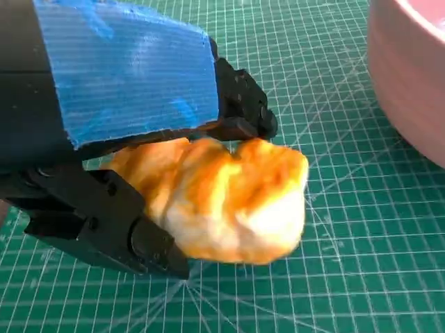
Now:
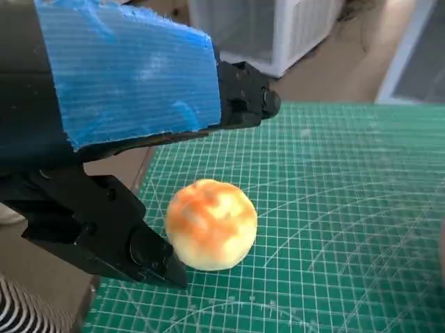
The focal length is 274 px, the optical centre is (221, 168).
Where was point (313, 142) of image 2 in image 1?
[256, 8]
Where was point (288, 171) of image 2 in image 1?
[228, 36]
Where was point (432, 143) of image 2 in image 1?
out of view
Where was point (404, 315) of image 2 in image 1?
[346, 138]
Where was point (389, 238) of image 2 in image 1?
[334, 79]
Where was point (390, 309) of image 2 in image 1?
[333, 136]
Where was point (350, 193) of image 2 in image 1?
[294, 46]
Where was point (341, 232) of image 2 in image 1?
[284, 80]
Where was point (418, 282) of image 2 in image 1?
[362, 110]
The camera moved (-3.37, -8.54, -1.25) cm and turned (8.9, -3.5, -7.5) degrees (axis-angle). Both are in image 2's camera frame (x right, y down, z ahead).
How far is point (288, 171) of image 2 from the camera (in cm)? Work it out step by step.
In image 1: (228, 36)
Lens distortion: small
Without the rotation = (228, 36) rotated by (-8.9, 3.5, 7.5) degrees = (257, 87)
Disparity in y = 87 - 171 = -84 px
Pixels from centre = 87 - 168 = -81 px
Depth = (focal length · move down - pixels from centre · move ahead) / disparity = (274 · (-8.54) - (-81) · (-1.25)) / (-84) = (-2339.96 - 101.25) / (-84) = -2441.21 / (-84) = 29.1 cm
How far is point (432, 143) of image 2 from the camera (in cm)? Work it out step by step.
In image 1: out of view, so can't triangulate
Depth ≈ 29.8 cm
